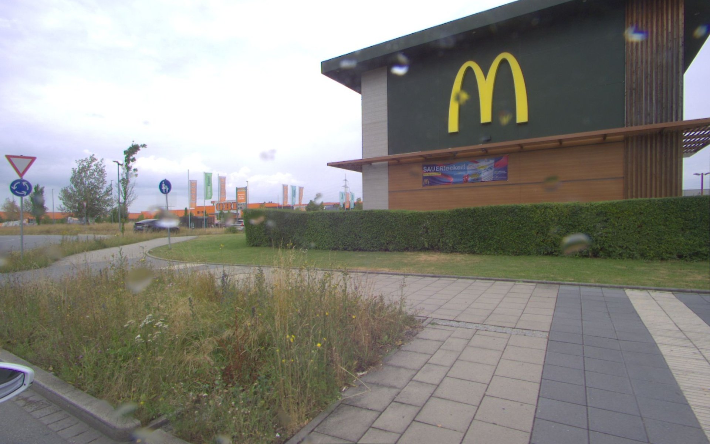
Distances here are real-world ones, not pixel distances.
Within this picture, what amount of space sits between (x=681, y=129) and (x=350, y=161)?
43.3 feet

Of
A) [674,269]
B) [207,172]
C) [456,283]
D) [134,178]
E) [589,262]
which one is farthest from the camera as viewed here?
[207,172]

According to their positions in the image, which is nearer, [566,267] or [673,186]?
[566,267]

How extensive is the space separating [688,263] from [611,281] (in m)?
3.26

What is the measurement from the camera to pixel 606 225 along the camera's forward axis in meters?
8.91

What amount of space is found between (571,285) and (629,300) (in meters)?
1.02

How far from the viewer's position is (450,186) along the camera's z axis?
17200 millimetres

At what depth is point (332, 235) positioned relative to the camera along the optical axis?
13.5 meters

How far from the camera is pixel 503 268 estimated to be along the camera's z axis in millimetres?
8197

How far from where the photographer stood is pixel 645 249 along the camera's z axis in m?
8.53

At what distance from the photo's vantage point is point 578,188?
567 inches

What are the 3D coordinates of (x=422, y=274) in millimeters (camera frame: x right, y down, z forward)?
(1413, 926, 7621)

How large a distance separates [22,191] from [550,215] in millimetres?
16904

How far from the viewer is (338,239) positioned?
13.4m

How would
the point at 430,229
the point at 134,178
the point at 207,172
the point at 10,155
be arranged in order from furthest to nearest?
the point at 207,172, the point at 134,178, the point at 10,155, the point at 430,229

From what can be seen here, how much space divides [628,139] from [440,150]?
22.8 ft

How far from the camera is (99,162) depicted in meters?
55.9

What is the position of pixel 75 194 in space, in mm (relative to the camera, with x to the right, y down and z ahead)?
(-43166, -5157, 56032)

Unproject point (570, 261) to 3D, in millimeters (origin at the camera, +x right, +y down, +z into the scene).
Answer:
(5303, 762, 8944)

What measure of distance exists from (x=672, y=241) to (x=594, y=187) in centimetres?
646

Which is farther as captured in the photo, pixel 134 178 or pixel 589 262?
pixel 134 178

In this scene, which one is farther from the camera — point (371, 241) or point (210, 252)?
point (210, 252)

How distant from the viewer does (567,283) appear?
6204 millimetres
